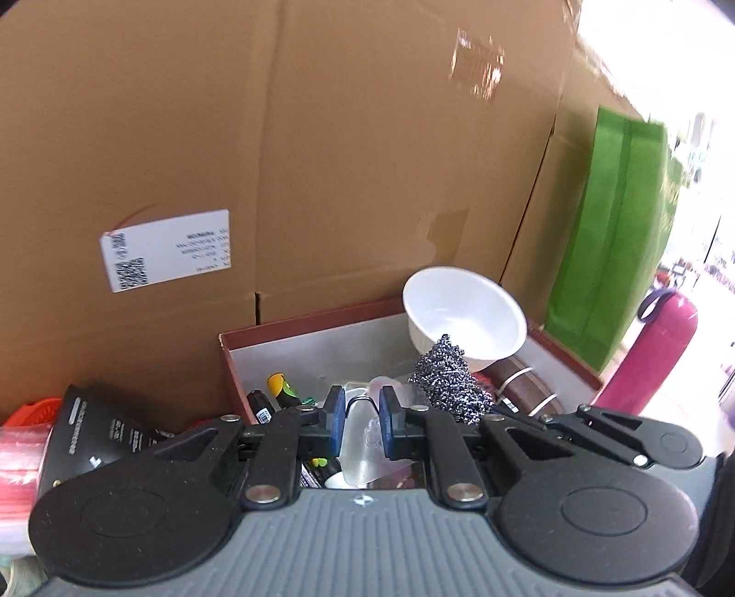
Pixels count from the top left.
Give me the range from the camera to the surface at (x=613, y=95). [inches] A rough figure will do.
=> Roughly 15 in.
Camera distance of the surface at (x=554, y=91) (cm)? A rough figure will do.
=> Roughly 29 cm.
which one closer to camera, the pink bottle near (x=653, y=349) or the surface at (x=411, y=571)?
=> The surface at (x=411, y=571).
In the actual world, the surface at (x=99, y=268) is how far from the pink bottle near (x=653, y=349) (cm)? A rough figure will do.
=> Roughly 50 cm.
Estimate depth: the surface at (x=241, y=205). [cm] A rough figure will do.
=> Roughly 19 cm.
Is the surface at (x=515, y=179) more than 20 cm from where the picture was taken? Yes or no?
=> Yes.
